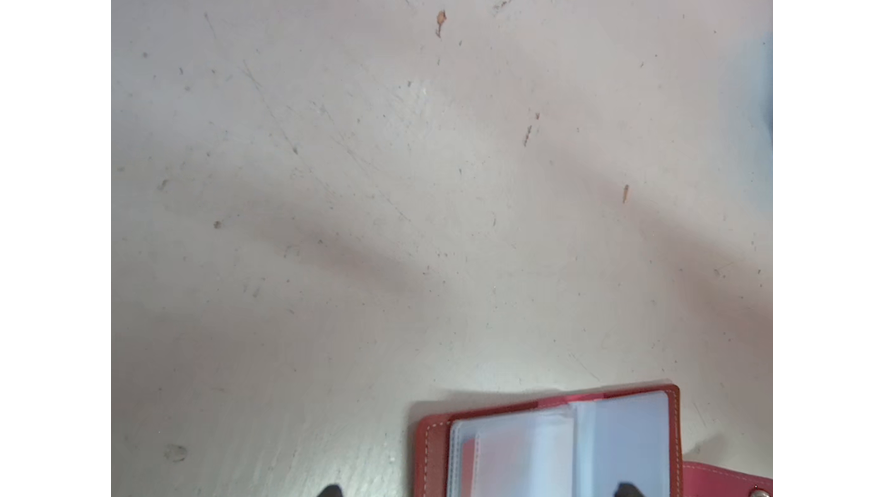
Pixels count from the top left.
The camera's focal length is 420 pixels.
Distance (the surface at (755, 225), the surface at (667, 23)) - 14.2 cm
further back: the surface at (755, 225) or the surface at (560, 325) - the surface at (755, 225)
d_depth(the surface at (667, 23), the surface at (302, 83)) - 10.0 cm
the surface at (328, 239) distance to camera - 14.7 cm
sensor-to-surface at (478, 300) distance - 17.1 cm
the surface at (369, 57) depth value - 15.9 cm
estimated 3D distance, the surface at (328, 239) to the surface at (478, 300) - 6.2 cm
